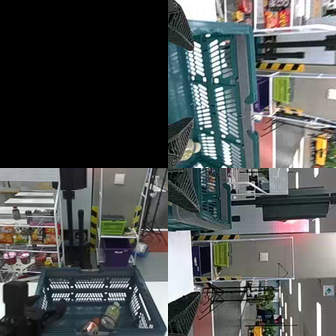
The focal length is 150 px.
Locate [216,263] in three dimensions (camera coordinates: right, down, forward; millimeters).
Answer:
(-478, 157, 2103)

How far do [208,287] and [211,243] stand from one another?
1.18 meters

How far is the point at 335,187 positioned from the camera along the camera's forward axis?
3.17m

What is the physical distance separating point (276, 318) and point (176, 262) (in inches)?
308.05

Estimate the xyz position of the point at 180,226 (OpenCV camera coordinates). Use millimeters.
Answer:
(-239, -86, 522)

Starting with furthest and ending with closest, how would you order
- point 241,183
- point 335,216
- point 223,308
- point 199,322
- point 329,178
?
point 223,308
point 329,178
point 335,216
point 199,322
point 241,183

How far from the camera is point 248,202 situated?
1.56m

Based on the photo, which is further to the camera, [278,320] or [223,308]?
[278,320]

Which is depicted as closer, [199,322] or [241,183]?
[241,183]

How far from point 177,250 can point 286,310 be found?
729.0cm

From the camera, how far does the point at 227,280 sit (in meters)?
2.33

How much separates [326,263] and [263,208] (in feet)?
4.48

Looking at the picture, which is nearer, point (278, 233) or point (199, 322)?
point (278, 233)

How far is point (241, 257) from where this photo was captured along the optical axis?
7.807ft

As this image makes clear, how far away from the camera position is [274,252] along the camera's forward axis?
2.32 metres

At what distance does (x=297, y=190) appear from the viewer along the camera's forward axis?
161.6cm

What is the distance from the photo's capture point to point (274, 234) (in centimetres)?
236.5

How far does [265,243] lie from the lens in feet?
7.65

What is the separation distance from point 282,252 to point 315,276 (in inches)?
24.65

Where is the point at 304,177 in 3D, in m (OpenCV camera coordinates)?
(1.932, -2.764, 5.478)

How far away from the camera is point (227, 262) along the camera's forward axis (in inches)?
81.71

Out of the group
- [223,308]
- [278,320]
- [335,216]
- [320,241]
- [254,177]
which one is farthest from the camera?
[254,177]

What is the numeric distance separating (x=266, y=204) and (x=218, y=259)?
3.281 feet
